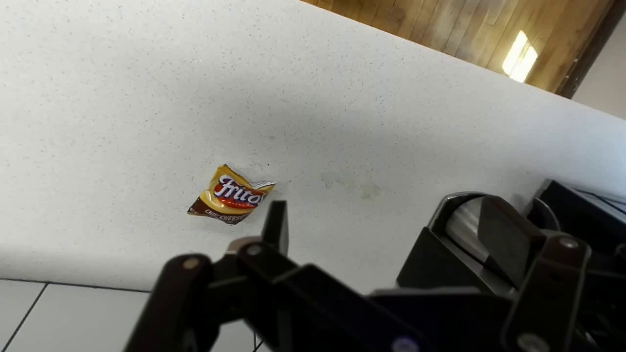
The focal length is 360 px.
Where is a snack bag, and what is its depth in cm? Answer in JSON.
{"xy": [231, 197], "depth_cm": 64.1}
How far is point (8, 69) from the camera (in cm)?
52.2
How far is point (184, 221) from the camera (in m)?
0.689
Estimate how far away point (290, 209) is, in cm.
71.7
